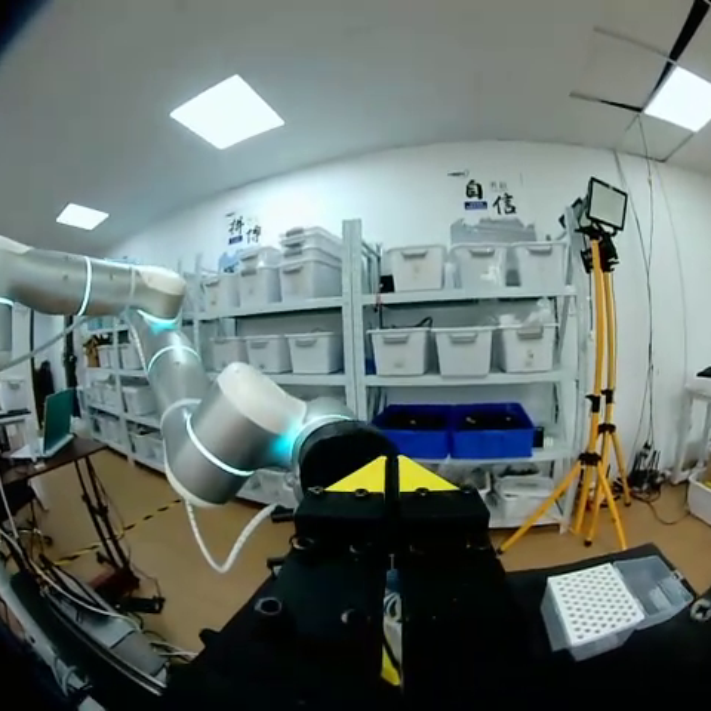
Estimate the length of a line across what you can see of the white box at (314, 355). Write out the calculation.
Physical size ≈ 22.5 cm
Edge pixels: (314, 332), (314, 372)
Apparent size = 372 − 332 = 40 px
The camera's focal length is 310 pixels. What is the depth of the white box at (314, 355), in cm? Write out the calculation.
Depth = focal length × physical size ÷ apparent size = 310 × 22.5 ÷ 40 = 174.4 cm
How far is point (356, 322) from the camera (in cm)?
161.1
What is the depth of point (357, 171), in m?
2.149
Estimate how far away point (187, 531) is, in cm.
139.0
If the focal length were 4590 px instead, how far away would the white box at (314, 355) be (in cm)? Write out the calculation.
Depth = focal length × physical size ÷ apparent size = 4590 × 22.5 ÷ 40 = 2581.9 cm
